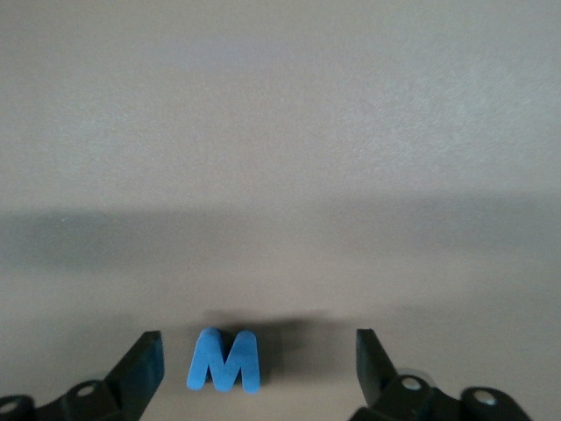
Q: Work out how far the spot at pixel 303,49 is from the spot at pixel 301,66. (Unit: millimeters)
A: around 8 mm
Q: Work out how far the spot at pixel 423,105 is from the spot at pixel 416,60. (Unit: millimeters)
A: around 23 mm
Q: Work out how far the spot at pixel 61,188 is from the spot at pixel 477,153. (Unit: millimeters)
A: around 218 mm
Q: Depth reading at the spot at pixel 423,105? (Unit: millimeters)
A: around 174 mm
